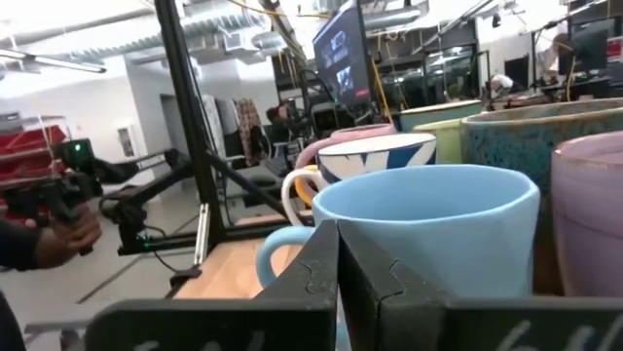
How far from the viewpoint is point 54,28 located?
440.2cm

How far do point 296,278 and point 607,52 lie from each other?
5.886 metres

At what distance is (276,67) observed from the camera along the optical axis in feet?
18.641

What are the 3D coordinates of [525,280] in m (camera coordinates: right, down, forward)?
(0.074, 0.035, 0.108)

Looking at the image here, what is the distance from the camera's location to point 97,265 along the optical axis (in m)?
3.124

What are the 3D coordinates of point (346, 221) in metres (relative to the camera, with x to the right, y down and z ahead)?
(0.012, 0.014, 0.104)

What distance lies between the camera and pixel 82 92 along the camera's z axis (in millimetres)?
4837

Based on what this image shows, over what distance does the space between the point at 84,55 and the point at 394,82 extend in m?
5.165

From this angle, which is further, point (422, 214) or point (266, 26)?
point (266, 26)

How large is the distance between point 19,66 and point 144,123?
5.614 feet

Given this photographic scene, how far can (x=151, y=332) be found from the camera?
0.117 ft

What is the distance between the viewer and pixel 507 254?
0.101m

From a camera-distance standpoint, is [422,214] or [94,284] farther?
[94,284]

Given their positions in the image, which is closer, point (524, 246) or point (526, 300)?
point (526, 300)

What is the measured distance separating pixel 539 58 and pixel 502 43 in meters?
0.833

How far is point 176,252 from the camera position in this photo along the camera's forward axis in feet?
2.699

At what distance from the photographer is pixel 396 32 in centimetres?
586.1
